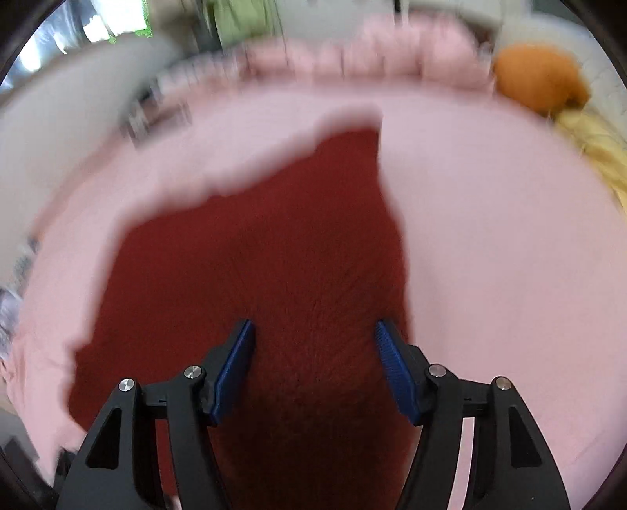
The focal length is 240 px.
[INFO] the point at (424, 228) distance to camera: 219 mm
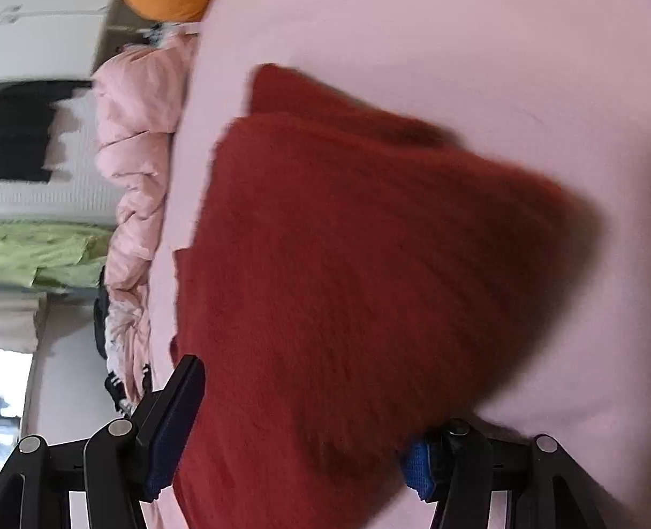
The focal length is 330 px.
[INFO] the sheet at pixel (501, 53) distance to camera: 71 mm
